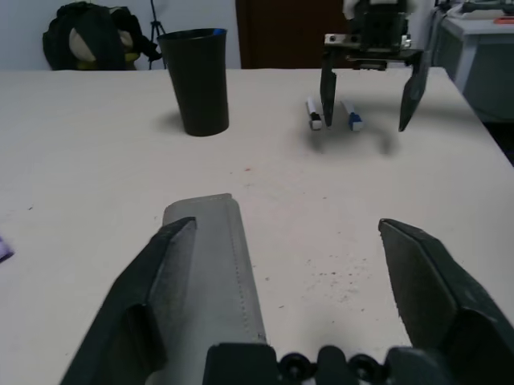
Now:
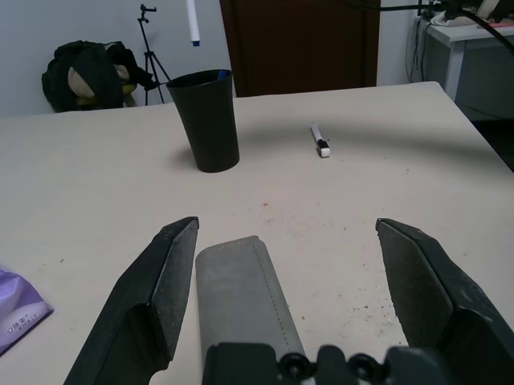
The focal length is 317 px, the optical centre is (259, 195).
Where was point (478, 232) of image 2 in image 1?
[461, 211]
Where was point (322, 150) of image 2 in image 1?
[313, 122]
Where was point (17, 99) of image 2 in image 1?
[15, 57]
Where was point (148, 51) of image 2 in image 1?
[154, 21]
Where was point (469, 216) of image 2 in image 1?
[454, 195]
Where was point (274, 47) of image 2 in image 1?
[284, 28]
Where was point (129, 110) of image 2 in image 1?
[126, 73]
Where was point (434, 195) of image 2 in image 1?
[421, 173]
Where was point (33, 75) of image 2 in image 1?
[34, 34]
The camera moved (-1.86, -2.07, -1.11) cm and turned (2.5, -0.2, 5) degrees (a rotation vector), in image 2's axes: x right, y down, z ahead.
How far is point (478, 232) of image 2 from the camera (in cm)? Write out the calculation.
Match in image 1: (461, 211)
Lens distortion: small
Without the rotation = (461, 211) rotated by (-2.5, 0.2, -5) degrees = (464, 207)
Shift in y = 207 - 232 = -25 px
Pixels from centre = 207 - 195 = 12 px
Depth = (focal length * move down - pixels from centre * move ahead) / shift = (317 * (-2.07) - 12 * (-1.11)) / (-25) = (-656.19 - (-13.32)) / (-25) = -642.87 / (-25) = 25.7 cm
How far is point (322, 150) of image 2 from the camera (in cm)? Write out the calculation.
Match in image 1: (313, 122)
Lens distortion: small
Without the rotation = (313, 122) rotated by (-2.5, 0.2, -5) degrees = (308, 132)
Shift in y = 132 - 150 = -18 px
Pixels from centre = 132 - 195 = -63 px
Depth = (focal length * move down - pixels from centre * move ahead) / shift = (317 * (-2.07) - (-63) * (-1.11)) / (-18) = (-656.19 - 69.93) / (-18) = -726.12 / (-18) = 40.3 cm
